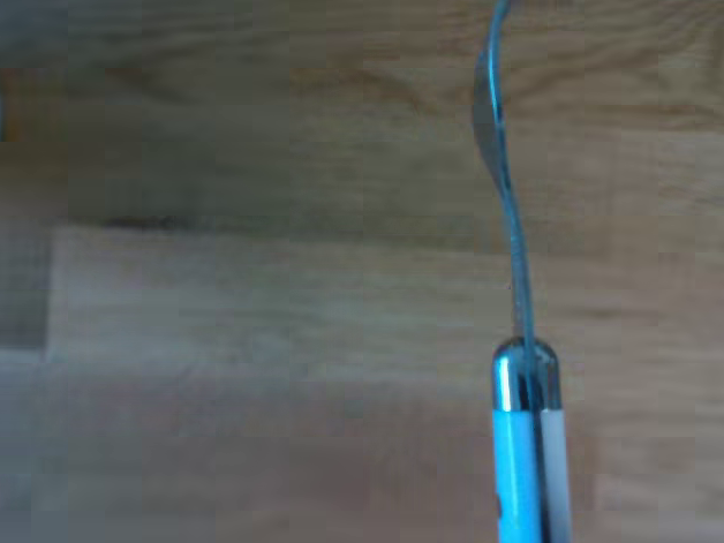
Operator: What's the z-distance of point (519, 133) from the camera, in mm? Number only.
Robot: 247
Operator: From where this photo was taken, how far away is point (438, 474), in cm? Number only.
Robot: 24.1
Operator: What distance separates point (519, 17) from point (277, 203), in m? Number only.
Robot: 0.109
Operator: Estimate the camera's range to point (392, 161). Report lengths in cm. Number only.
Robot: 24.9
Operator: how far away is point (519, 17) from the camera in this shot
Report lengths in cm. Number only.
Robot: 24.9
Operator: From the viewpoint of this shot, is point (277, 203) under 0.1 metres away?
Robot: No
